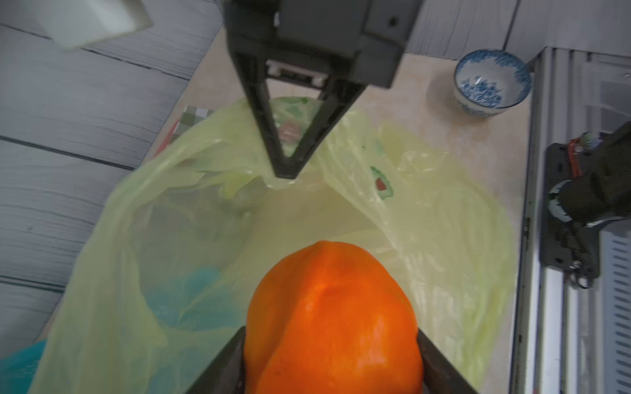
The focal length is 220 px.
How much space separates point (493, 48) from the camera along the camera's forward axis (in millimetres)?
449

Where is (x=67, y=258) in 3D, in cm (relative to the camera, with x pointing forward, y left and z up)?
(37.0, 43.1, -7.7)

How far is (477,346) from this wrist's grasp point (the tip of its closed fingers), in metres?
0.319

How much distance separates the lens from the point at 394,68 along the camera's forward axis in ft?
0.263

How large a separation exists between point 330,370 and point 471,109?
44.9 cm

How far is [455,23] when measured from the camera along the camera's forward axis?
0.432 meters

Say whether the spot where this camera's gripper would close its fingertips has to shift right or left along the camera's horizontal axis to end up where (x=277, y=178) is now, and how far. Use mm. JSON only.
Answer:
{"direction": "left", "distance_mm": 31}

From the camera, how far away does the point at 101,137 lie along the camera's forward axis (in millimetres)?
387

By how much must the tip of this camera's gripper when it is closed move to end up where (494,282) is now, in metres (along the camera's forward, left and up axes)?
(0.232, -0.254, -0.052)

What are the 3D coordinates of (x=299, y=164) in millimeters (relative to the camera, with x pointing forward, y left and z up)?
(142, 15, 27)

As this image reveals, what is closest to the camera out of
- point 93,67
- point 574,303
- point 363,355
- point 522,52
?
point 363,355

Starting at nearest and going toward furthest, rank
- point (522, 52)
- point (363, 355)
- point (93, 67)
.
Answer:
point (363, 355) → point (93, 67) → point (522, 52)

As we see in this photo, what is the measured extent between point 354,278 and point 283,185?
0.312 ft

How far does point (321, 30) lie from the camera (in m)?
0.070

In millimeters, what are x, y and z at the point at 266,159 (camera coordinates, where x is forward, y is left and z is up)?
(144, 37, 30)

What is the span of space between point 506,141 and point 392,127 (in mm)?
198

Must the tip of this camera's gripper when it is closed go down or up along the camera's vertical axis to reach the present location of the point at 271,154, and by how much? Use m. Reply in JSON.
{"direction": "up", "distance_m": 0.082}

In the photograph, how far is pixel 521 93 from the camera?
0.370 meters

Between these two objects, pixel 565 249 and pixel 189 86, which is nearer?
pixel 565 249

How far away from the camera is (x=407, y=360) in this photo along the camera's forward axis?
70 millimetres

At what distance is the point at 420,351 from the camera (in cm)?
7.7

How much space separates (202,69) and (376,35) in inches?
22.78

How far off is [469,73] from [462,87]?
0.083 ft

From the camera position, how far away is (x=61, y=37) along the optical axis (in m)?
0.079

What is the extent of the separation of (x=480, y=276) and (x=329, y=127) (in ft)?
1.109

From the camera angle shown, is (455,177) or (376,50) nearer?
(376,50)

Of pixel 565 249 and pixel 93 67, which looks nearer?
pixel 565 249
